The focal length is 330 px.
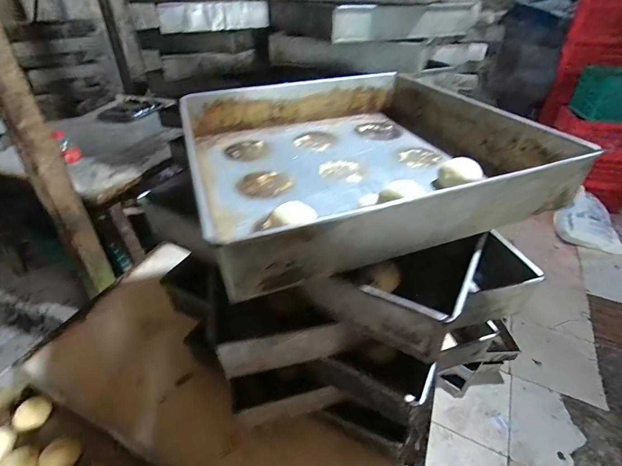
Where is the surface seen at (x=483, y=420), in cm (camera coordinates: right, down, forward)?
(70.1, 76.0, 135.7)

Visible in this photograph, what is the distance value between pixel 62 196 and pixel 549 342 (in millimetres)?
2111

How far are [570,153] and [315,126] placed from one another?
38.3 cm

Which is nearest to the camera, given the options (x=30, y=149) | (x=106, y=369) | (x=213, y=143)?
(x=213, y=143)

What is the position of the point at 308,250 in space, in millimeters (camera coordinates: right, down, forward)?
(-2, 15, 283)

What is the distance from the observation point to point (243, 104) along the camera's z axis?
1.926 ft

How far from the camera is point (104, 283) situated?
4.368 ft

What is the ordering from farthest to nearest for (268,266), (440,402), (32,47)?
(32,47) > (440,402) > (268,266)

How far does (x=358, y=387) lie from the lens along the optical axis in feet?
1.359

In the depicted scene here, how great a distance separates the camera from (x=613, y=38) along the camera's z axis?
201.5 centimetres

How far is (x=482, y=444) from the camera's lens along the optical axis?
1.301m

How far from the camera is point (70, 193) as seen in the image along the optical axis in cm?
114.7

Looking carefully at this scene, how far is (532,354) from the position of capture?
1.550m

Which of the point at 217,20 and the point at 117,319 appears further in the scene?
the point at 217,20

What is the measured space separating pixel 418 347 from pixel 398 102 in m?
0.487

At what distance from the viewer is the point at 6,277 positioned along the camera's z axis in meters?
2.007

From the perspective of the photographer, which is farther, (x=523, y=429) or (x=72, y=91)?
(x=72, y=91)

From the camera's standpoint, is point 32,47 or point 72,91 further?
point 72,91

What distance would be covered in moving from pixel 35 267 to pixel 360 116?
95.14 inches

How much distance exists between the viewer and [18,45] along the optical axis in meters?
1.773

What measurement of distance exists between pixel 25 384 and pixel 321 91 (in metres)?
0.717

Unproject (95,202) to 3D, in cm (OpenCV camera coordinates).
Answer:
(-81.4, -11.5, 126.2)

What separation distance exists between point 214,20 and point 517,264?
41.17 inches
